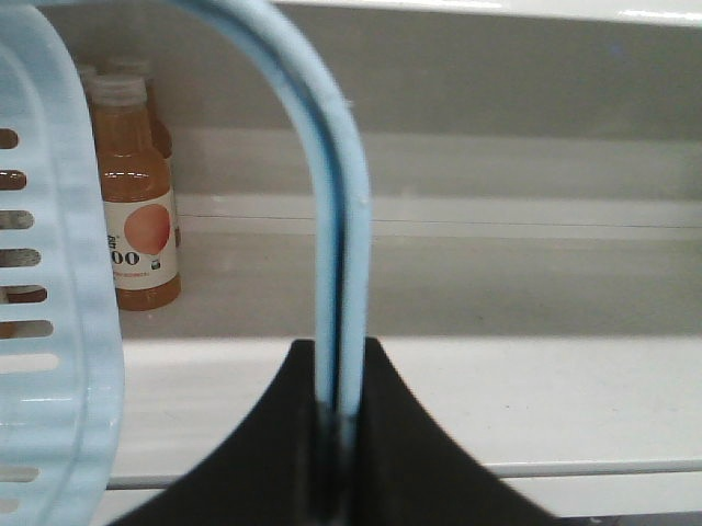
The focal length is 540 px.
true distance the surface at (216, 278) to the surface at (385, 311): 17.7 centimeters
foreground pick, the surface at (611, 403) vs the surface at (284, 327): The surface at (611, 403)
true distance the surface at (314, 471) to the surface at (611, 403): 40.6 centimeters
closest between the surface at (216, 278) and the surface at (314, 471): The surface at (314, 471)
